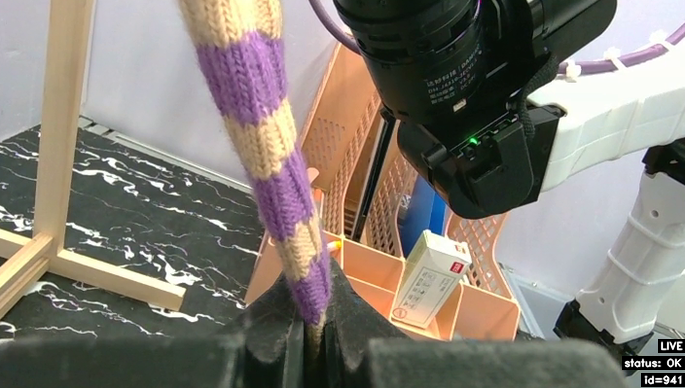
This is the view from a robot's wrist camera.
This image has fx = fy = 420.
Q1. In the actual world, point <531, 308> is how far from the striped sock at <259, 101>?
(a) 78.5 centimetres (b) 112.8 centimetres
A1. a

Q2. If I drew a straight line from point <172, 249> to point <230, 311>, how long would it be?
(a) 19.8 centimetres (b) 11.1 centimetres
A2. b

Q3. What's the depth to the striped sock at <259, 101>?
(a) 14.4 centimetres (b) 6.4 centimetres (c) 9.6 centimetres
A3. b

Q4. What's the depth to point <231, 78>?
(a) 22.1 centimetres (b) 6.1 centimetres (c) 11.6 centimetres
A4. b

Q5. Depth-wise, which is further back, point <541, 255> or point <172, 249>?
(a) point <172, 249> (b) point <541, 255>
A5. b

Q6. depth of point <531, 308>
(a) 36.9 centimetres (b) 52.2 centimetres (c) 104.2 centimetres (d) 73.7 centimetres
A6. d

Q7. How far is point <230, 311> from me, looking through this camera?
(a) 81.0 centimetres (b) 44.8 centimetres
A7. b

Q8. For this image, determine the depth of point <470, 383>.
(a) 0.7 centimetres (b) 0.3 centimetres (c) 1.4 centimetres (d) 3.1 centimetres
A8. d

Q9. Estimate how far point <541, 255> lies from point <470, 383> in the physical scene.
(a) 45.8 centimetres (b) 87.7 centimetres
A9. b

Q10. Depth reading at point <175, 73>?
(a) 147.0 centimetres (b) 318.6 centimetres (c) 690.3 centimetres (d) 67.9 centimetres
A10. d

